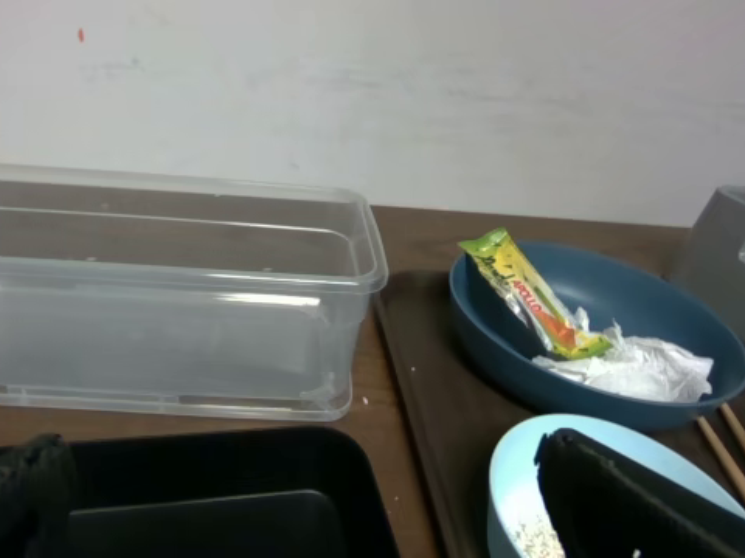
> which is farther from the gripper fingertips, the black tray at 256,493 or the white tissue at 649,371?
the white tissue
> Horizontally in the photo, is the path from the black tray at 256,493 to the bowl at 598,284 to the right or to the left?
right
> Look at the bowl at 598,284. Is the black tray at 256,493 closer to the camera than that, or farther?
closer
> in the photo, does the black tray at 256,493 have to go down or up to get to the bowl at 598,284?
up
